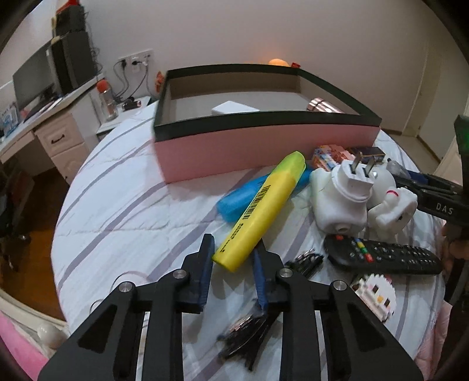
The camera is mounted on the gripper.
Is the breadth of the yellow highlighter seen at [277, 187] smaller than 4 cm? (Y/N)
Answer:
Y
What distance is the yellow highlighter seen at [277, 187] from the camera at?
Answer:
11.7 cm
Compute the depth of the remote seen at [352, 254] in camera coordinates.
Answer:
9.4 cm
